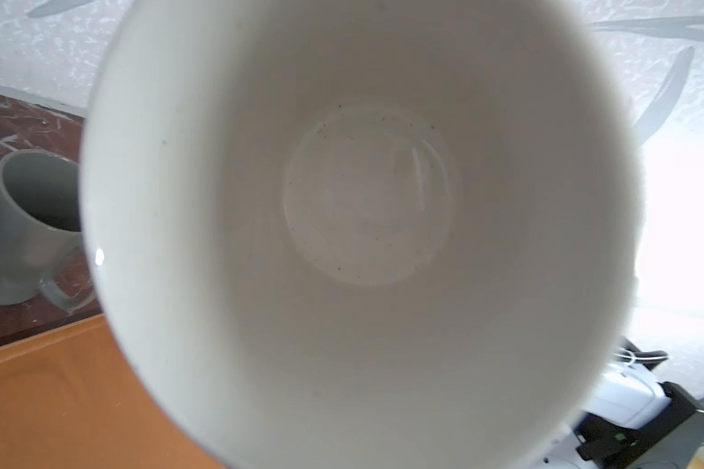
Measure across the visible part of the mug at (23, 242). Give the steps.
Real size ~ 13.1 cm
Edges: (18, 302), (32, 150)
Apparent size = sqrt((32 - 18)**2 + (302 - 150)**2) = 153 px
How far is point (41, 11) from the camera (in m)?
0.38
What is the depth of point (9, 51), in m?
0.40
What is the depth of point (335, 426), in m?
0.06
